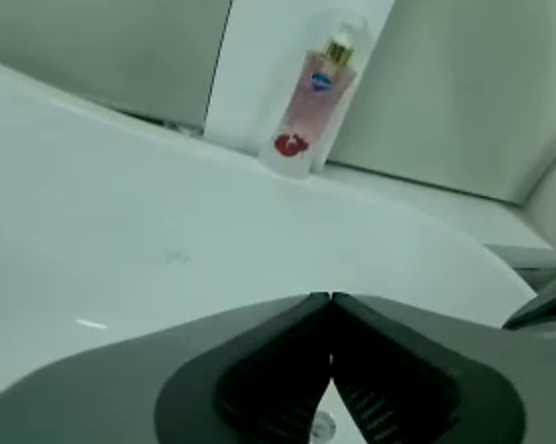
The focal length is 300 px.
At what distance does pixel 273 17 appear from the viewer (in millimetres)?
318

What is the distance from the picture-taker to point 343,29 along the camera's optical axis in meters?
0.32

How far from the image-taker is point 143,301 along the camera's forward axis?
59.4cm

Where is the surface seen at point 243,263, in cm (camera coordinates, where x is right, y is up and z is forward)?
(-6.3, -7.4, 56.6)

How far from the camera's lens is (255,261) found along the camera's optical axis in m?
0.56

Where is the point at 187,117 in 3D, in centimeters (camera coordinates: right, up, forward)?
(-18.5, 20.1, 57.2)

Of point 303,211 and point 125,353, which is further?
point 303,211

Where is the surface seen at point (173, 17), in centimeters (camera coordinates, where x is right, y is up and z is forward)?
(-19.4, 33.8, 43.5)

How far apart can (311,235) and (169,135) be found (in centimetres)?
28.3

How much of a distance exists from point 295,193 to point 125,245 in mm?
302

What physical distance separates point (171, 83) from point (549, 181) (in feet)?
3.46

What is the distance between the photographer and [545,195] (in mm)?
724

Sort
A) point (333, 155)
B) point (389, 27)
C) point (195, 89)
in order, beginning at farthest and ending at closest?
point (333, 155) > point (195, 89) > point (389, 27)

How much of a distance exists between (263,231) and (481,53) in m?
0.57

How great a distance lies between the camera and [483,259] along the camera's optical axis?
0.51m

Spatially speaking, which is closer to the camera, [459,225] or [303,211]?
[303,211]

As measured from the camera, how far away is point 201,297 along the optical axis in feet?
1.99

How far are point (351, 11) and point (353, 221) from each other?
1.102 ft

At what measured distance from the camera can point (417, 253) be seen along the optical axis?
53.7 cm

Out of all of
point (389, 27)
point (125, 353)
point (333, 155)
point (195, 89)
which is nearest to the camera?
point (125, 353)

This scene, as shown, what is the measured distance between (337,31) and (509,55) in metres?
0.46

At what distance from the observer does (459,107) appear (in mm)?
564

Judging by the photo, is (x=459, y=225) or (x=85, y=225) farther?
(x=459, y=225)
